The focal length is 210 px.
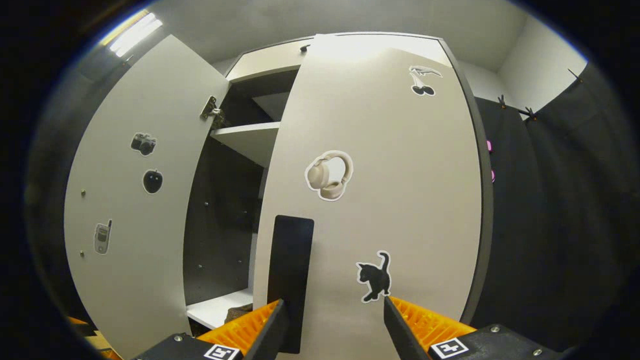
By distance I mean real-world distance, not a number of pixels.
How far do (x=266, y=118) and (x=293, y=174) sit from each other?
0.423m

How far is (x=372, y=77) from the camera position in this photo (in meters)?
0.264

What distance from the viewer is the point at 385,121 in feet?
0.787

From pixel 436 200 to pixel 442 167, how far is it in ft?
0.157

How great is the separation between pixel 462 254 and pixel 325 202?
0.582 ft

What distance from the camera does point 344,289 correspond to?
0.191 metres

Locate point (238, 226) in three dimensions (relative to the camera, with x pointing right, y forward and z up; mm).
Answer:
(-224, 519, -138)

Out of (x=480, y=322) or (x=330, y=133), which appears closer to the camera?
(x=330, y=133)

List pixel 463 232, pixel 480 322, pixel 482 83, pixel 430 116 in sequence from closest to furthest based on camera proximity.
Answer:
pixel 463 232, pixel 430 116, pixel 480 322, pixel 482 83

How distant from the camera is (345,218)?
21.3cm

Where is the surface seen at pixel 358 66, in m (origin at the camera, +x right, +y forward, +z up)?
(0.056, 0.273, 0.205)

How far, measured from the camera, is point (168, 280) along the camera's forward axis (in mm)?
264

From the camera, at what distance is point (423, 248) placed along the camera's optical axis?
0.633 feet

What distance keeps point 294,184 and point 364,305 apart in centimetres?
17.3

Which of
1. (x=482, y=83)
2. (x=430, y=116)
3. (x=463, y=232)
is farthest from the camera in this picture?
(x=482, y=83)

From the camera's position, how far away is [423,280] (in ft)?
0.595

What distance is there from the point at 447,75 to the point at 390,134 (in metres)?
0.202

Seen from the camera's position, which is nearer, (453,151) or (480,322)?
(453,151)

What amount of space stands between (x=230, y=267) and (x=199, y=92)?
49.2 centimetres

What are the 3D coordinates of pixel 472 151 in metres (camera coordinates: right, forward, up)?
(0.200, 0.217, 0.051)

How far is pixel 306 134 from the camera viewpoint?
244 mm

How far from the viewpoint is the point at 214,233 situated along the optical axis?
424 mm

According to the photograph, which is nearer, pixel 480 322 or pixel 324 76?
pixel 324 76
